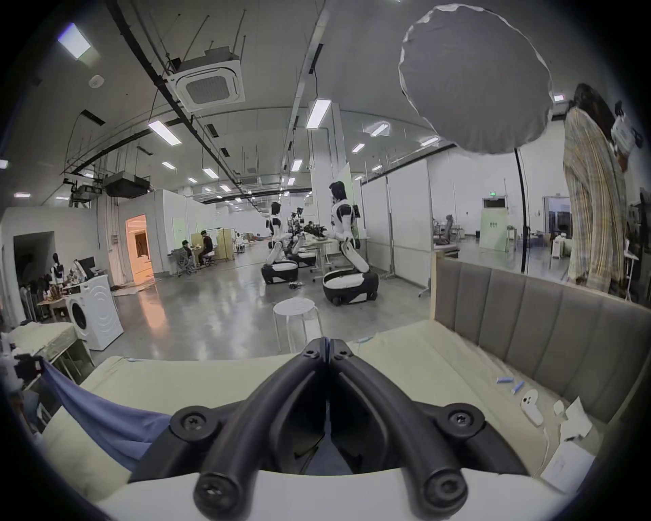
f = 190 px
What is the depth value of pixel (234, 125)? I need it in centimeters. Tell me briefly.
The camera is separated from pixel (234, 125) by 526.6 centimeters.
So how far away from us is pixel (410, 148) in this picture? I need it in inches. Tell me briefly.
From the lens, pixel (410, 148) is about 310.5 inches away.
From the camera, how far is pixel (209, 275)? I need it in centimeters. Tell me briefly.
Pixel (209, 275) sits 511.4 centimeters from the camera.
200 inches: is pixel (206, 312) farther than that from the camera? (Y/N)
N
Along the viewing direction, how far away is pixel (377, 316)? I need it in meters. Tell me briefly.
Relative to the camera, pixel (377, 316) sits at a depth of 2.031 meters.
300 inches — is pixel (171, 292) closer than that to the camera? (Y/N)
Y
